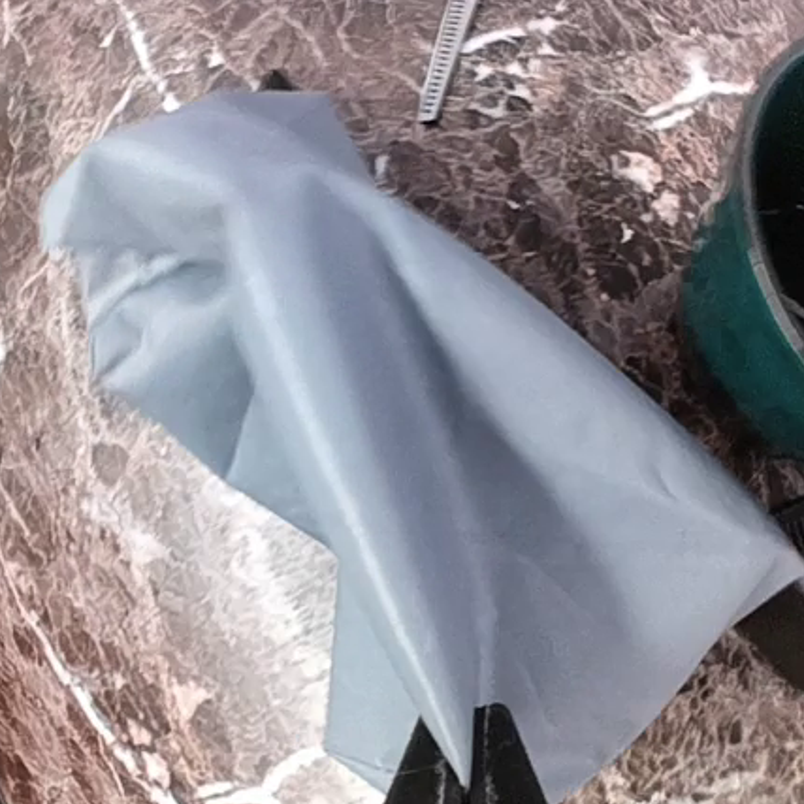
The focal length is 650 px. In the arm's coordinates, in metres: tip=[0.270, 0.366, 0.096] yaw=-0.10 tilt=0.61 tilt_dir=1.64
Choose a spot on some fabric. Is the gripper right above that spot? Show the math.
Fabric: at (281, 326)
Going straight down, the gripper lands at: (501, 634)
Gap right in the image ≈ -0.025 m
Gap up in the image ≈ 0.063 m
Image right, in the arm's axes = (cos(yaw), sin(yaw)) = (cos(-0.10), sin(-0.10)) = (0.995, -0.100)
Image up, in the arm's axes = (-sin(yaw), cos(yaw)) = (0.100, 0.995)
Move = gap right × image right + gap up × image up = -0.025 × (0.995, -0.100) + 0.063 × (0.100, 0.995) = (-0.019, 0.065) m
Goal = tip + move = (0.270, 0.366) + (-0.019, 0.065) = (0.251, 0.431) m
Length of the move = √((-0.019)² + 0.065²) = 0.068 m
Lined up (within 0.02 m)? 0.068 ≥ 0.02, so no
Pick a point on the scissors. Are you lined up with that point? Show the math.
Scissors: at (445, 74)
Going straight down, the gripper lands at: (501, 634)
Gap right in the image ≈ -0.016 m
Gap up in the image ≈ 0.178 m
Image right, in the arm's axes = (cos(yaw), sin(yaw)) = (cos(-0.10), sin(-0.10)) = (0.995, -0.100)
Image up, in the arm's axes = (-sin(yaw), cos(yaw)) = (0.100, 0.995)
Move = gap right × image right + gap up × image up = -0.016 × (0.995, -0.100) + 0.178 × (0.100, 0.995) = (0.002, 0.179) m
Goal = tip + move = (0.270, 0.366) + (0.002, 0.179) = (0.272, 0.545) m
Length of the move = √(0.002² + 0.179²) = 0.179 m
Lined up (within 0.02 m)? 0.179 ≥ 0.02, so no
